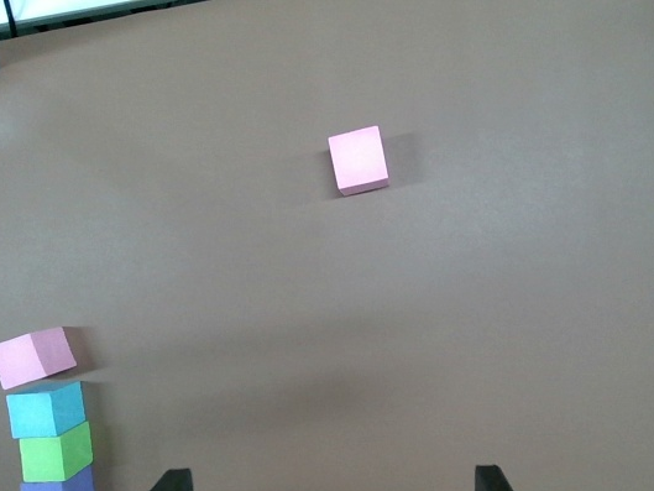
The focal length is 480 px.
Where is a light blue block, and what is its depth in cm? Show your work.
Position in the image: (47, 408)
Opposite edges: (43, 383), (49, 436)
Apparent size = sqrt((49 - 43)^2 + (436 - 383)^2) = 53 px
Actual size: about 7.1 cm
Depth = focal length * actual size / apparent size = 480 * 7.1 / 53 = 64.3 cm
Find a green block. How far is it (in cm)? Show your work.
Position in the image: (50, 458)
Opposite edges: (52, 437), (63, 480)
Apparent size = sqrt((63 - 52)^2 + (480 - 437)^2) = 44 px
Actual size: about 5.9 cm
Depth = focal length * actual size / apparent size = 480 * 5.9 / 44 = 64.4 cm
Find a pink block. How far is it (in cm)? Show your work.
Position in the image: (357, 151)
Opposite edges: (352, 132), (365, 191)
Apparent size = sqrt((365 - 352)^2 + (191 - 132)^2) = 60 px
Actual size: about 6.9 cm
Depth = focal length * actual size / apparent size = 480 * 6.9 / 60 = 55.2 cm
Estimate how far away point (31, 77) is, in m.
0.635
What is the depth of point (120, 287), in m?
0.654
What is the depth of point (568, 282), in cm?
60.5
